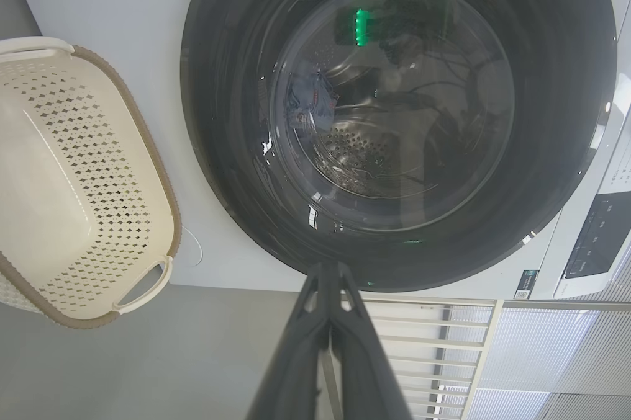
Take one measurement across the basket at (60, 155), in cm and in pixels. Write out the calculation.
True size ≈ 28.3 cm
Edge pixels: (60, 40), (60, 323)
Size in the image = 323 − 40 = 283 px
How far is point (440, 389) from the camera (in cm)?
70.6
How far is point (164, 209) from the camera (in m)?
0.45
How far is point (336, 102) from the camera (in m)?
0.38
